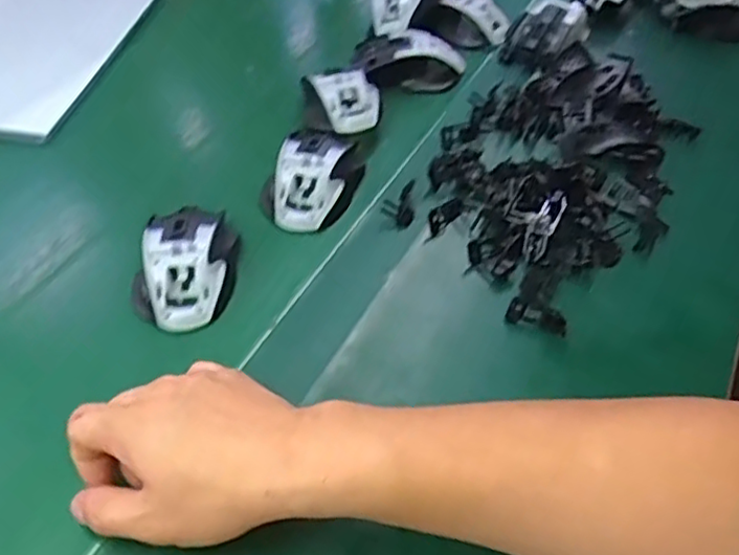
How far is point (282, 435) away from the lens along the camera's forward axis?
1.151 ft

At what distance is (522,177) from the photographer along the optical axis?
1.926 feet

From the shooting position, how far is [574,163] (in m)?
0.595

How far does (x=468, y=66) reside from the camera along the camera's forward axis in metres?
0.704

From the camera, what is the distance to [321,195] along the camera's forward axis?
560 millimetres

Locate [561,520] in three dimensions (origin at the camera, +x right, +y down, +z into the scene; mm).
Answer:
(91, 115, 325)

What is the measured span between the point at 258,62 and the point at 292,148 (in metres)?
0.703

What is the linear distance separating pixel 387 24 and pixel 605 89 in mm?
234

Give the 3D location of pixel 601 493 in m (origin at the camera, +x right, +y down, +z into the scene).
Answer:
(0.107, 0.099, 0.316)

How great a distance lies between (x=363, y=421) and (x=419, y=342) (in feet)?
0.453

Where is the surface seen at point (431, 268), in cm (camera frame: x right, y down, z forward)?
(4.8, -0.7, 52.9)

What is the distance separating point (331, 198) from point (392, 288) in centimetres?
10.0

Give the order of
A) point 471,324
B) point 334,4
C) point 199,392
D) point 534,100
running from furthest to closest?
point 334,4 > point 534,100 > point 471,324 > point 199,392

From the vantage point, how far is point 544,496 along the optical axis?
0.324 metres

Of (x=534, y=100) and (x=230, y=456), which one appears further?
(x=534, y=100)

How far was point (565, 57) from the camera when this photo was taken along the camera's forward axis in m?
0.682

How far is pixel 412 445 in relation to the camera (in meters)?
0.334

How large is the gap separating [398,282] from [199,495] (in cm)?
22.5

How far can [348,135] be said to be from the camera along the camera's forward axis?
61.4 cm

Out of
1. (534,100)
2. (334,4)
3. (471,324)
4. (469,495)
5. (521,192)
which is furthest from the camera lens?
(334,4)

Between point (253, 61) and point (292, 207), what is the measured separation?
2.417 ft

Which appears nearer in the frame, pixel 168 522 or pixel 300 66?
pixel 168 522

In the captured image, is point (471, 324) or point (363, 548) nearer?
point (363, 548)
